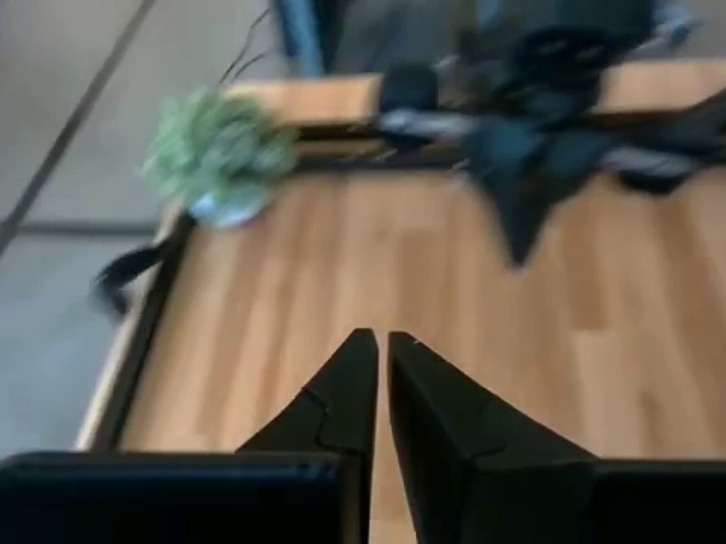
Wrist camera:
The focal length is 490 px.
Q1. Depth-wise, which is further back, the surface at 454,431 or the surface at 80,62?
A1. the surface at 80,62

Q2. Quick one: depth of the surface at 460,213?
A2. 21.5 inches

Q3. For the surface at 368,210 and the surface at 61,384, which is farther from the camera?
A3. the surface at 61,384

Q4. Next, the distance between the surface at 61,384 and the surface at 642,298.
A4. 62.8 inches

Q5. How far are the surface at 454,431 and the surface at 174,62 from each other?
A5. 111.4 inches

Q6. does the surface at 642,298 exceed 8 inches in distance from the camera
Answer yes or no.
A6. yes

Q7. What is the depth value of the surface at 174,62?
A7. 97.4 inches

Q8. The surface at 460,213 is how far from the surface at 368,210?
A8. 4.1 inches

